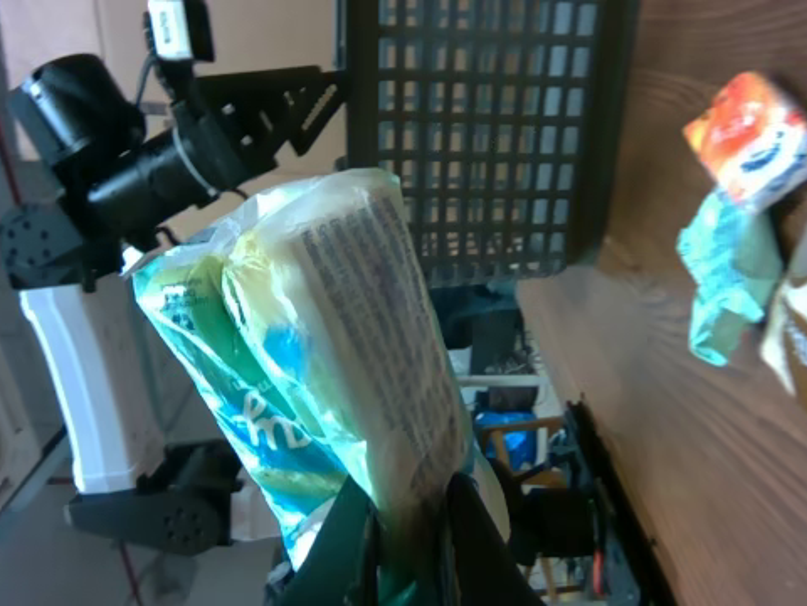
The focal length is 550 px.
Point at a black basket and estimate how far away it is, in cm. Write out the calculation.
Location: (490, 76)
Endpoints: (348, 143), (616, 143)
Size in pixels = 616 - 348 = 268 px
True size ~ 27.0 cm
Depth = focal length * true size / size in pixels = 550 * 27.0 / 268 = 55.4 cm
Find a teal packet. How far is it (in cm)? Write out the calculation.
Location: (728, 253)
Endpoints: (689, 335), (754, 215)
Size in pixels = sqrt((754 - 689)**2 + (335 - 215)**2) = 136 px
True size ~ 7.7 cm
Depth = focal length * true size / size in pixels = 550 * 7.7 / 136 = 31.1 cm
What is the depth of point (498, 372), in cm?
368.2
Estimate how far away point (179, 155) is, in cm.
37.9
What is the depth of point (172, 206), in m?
0.406
